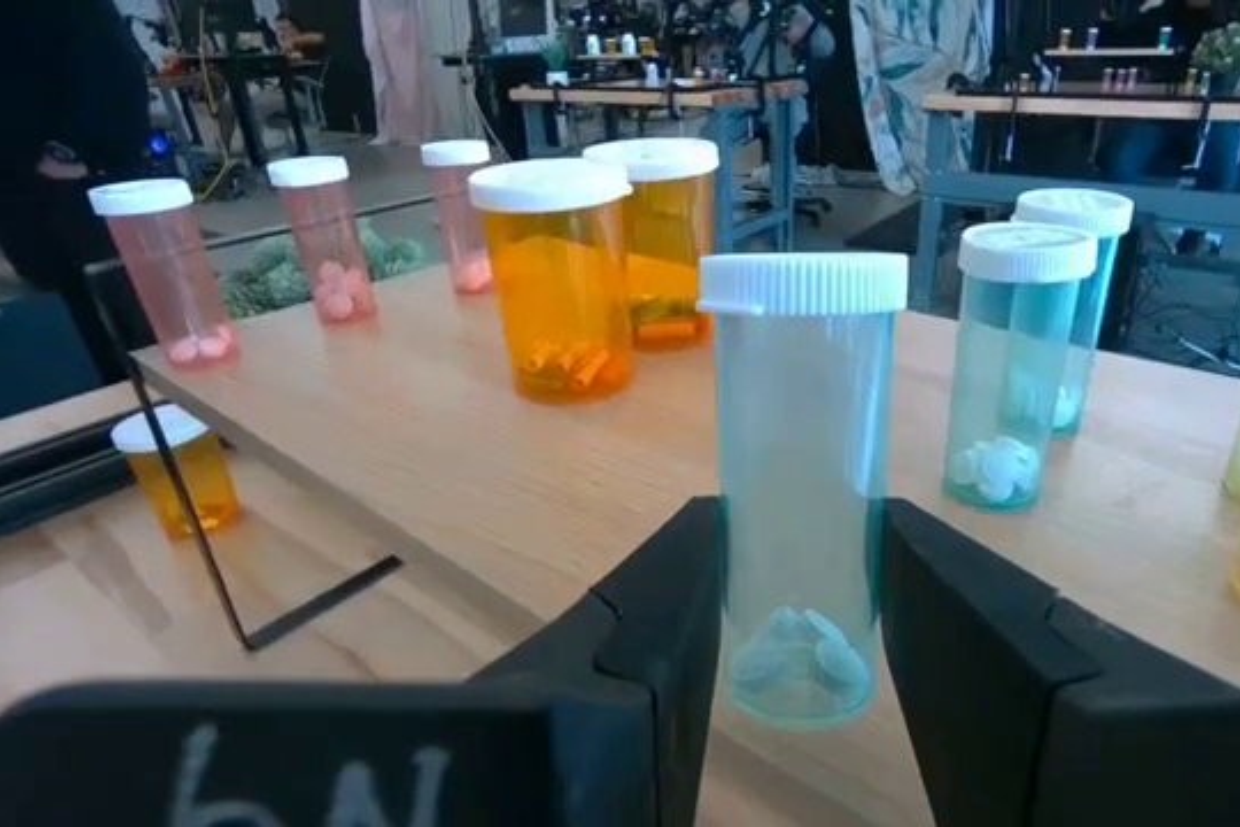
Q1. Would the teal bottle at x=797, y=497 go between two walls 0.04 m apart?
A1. Yes

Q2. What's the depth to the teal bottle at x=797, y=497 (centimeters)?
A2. ~9.9 cm

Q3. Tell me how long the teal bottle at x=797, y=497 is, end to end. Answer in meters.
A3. ~0.066 m

